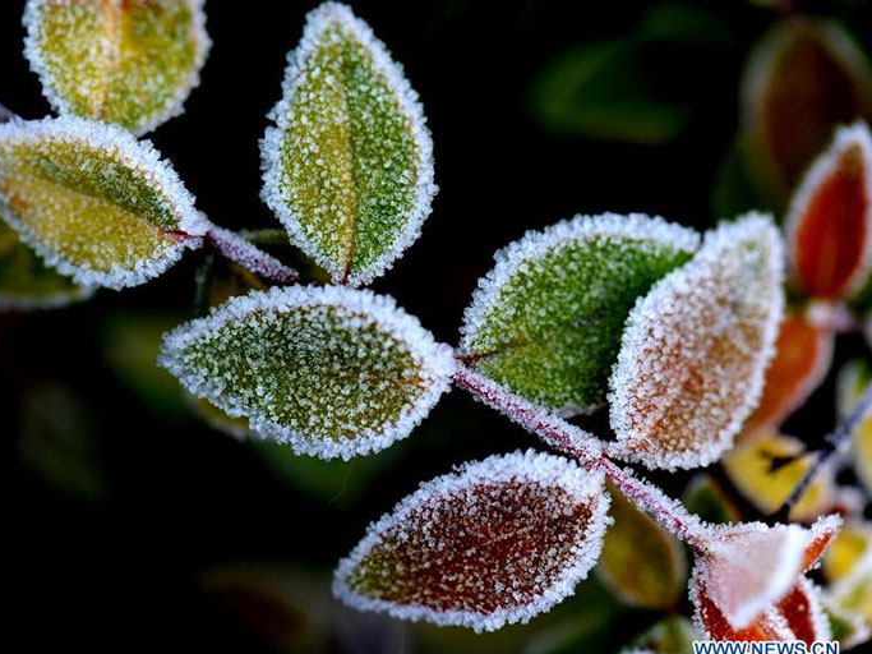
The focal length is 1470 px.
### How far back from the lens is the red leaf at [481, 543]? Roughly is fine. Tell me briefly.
It's about 0.13 metres away.

